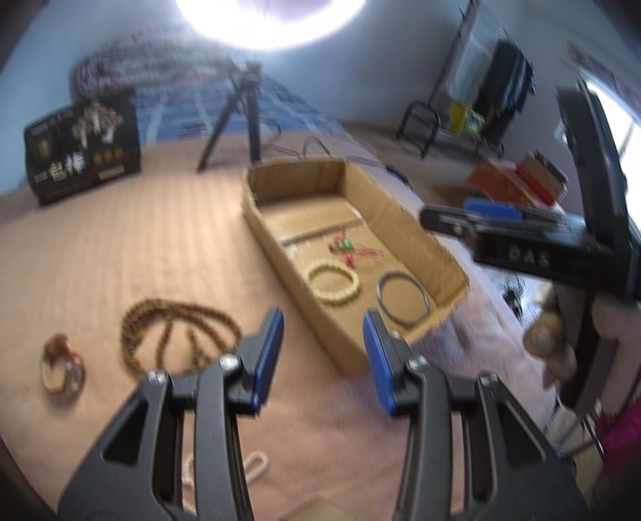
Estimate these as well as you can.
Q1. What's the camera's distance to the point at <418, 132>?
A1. 205.5 cm.

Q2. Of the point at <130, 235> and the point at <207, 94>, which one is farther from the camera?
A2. The point at <207, 94>.

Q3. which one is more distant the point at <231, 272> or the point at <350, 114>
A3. The point at <350, 114>.

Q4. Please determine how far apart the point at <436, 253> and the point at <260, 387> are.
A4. 26.6 cm.

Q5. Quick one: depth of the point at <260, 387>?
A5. 7.2 cm.

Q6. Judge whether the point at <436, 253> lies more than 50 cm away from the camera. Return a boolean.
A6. False

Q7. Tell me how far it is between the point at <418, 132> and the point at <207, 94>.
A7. 198.5 cm.

